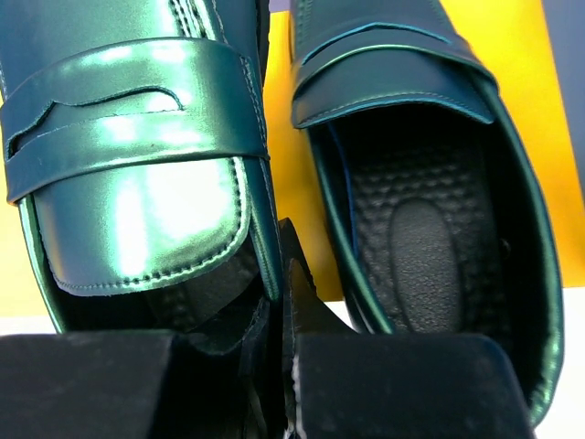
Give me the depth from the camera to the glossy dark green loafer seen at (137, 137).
8.9 cm
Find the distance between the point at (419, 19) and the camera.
16.0 cm
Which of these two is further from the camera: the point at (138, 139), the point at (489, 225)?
The point at (489, 225)
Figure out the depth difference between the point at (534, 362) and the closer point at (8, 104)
3.4 cm
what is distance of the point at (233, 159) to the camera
9.8 cm
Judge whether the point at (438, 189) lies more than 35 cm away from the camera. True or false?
False
